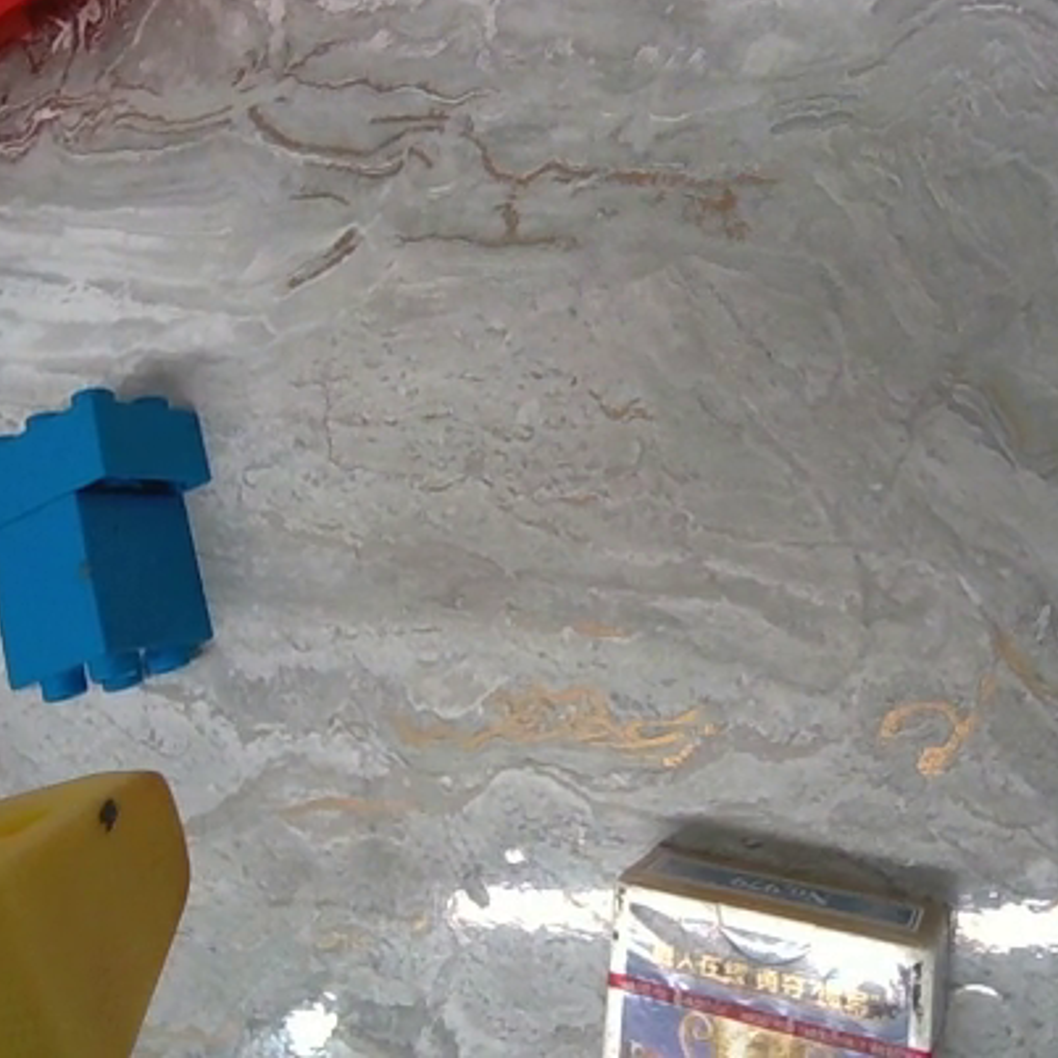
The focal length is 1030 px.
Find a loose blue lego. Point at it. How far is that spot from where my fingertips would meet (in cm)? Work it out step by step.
Where the fingertips would meet: at (689, 816), depth ≈ 9.3 cm
Loose blue lego: at (88, 546), depth ≈ 23.2 cm
Forward = object depth - fingertip depth = 23.2 - 9.3 = 13.9 cm
Right of the fingertips ≈ -13.5 cm
Down from the fingertips ≈ -0.8 cm
Distance = sqrt(forward^2 + right^2 + down^2) = sqrt(13.9^2 + (-13.5)^2 + (-0.8)^2) = 19.4 cm
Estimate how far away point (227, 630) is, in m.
0.255
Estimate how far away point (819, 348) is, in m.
0.207
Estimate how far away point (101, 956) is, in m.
0.082
